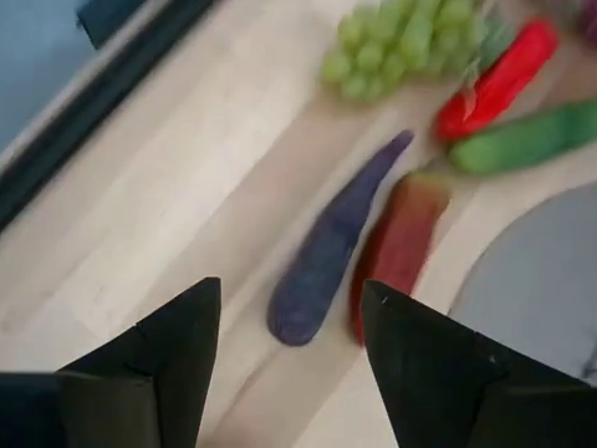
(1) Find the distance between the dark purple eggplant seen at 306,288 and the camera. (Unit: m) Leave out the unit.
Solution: 0.246
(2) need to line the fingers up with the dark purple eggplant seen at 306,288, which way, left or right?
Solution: right
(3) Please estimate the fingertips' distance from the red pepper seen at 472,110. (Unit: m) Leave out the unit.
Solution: 0.241
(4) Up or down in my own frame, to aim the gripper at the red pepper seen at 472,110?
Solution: up
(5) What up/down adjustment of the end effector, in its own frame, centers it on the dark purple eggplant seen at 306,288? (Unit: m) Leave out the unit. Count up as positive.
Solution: -0.064
